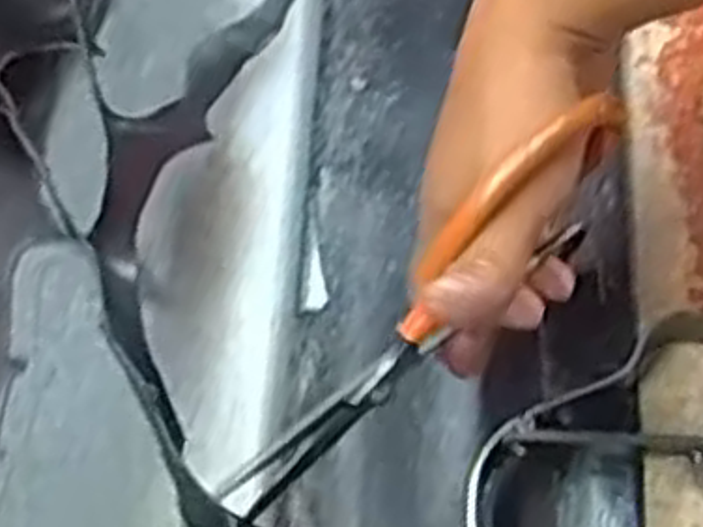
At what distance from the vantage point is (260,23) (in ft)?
1.916

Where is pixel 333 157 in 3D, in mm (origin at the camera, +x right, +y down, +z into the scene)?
(-8, -50, 611)

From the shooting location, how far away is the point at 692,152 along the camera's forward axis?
55.8cm

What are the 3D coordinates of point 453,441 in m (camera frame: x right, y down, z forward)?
(0.043, 0.073, 0.536)

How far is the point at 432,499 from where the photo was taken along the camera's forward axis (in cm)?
52.9

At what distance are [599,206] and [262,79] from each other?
165 mm

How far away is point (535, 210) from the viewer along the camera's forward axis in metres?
0.395

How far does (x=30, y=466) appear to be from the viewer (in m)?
0.531

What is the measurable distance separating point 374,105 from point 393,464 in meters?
0.180

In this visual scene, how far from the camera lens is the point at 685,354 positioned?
51.3 cm

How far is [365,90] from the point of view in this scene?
0.627m

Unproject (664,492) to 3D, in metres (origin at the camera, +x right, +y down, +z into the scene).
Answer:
(0.122, 0.089, 0.499)

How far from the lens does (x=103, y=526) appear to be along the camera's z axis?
20.35 inches

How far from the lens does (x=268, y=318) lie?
0.542m
